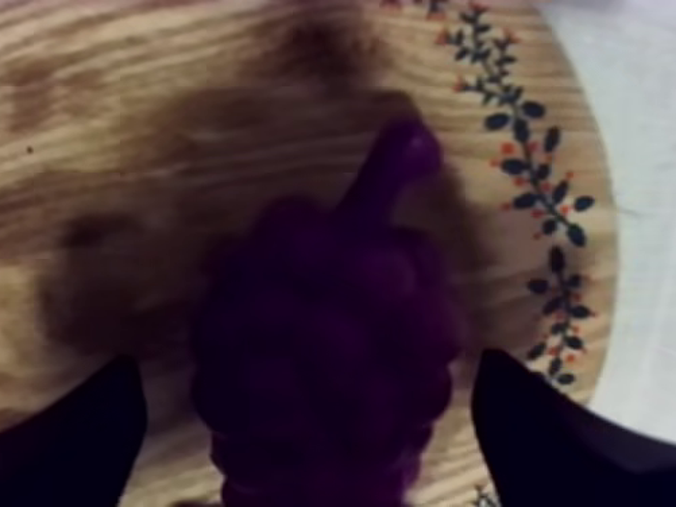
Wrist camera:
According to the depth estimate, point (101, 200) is 128 mm from the camera.
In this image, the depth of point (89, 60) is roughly 115 mm.
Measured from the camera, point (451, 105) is 129 mm away.
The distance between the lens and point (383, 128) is 129 mm.
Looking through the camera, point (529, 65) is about 127 mm away.
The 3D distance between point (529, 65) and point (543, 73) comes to 5 mm.
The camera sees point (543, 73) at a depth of 128 mm.
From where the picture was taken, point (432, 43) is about 123 mm away.
